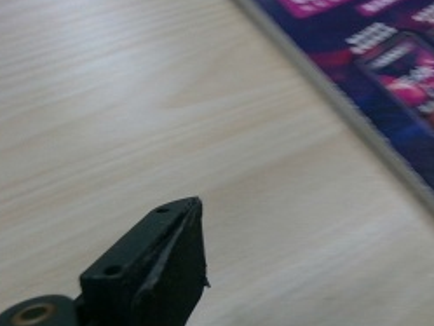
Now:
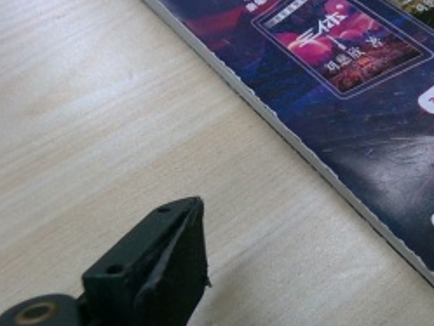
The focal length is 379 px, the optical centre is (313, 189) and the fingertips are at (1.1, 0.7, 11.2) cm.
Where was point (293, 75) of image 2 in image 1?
[395, 111]
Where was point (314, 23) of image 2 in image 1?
[410, 72]
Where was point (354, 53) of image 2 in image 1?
out of view
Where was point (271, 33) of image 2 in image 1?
[372, 74]
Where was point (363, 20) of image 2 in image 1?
out of view
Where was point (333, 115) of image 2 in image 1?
[429, 149]
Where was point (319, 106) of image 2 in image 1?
[417, 140]
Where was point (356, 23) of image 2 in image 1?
out of view
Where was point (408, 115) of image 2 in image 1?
out of view
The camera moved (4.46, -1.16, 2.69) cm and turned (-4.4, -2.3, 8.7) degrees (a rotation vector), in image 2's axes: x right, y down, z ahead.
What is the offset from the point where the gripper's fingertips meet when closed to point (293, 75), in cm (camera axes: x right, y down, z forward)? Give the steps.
Same point in image 1: (395, 111)
Lens distortion: small
Without the rotation = (395, 111) rotated by (4.4, 2.3, -8.7) degrees = (397, 66)
Disparity in x = 397 - 293 = 104 px
Pixels from centre = 397 - 313 = 84 px
Depth = (focal length * move right - pixels from centre * move ahead) / disparity = (379 * 4.46 - 84 * 2.69) / 104 = (1690.34 - 225.96) / 104 = 1464.38 / 104 = 14.1 cm
Right of the camera = (x - centre x) * depth / focal length = (293 - 313) * 14.1 / 379 = -0.7 cm
Down from the camera = (y - centre y) * depth / focal length = (75 - 189) * 14.1 / 379 = -4.2 cm
From the fingertips = (right, down, depth) - fingertips = (-0.7, -4.2, 14.1) - (1.1, 0.7, 11.2) = (-1.8, -4.9, 2.9) cm
Between the fingers? no
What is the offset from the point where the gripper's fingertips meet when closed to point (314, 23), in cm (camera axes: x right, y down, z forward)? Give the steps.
Same point in image 1: (410, 72)
Lens distortion: small
Without the rotation = (410, 72) rotated by (4.4, 2.3, -8.7) degrees = (407, 23)
Disparity in x = 407 - 314 = 93 px
Pixels from centre = 407 - 313 = 94 px
Depth = (focal length * move right - pixels from centre * move ahead) / disparity = (379 * 4.46 - 94 * 2.69) / 93 = (1690.34 - 252.86) / 93 = 1437.48 / 93 = 15.5 cm
Right of the camera = (x - centre x) * depth / focal length = (314 - 313) * 15.5 / 379 = 0.0 cm
Down from the camera = (y - centre y) * depth / focal length = (23 - 189) * 15.5 / 379 = -6.8 cm
From the fingertips = (right, down, depth) - fingertips = (0.0, -6.8, 15.5) - (1.1, 0.7, 11.2) = (-1.1, -7.5, 4.3) cm
Between the fingers? no
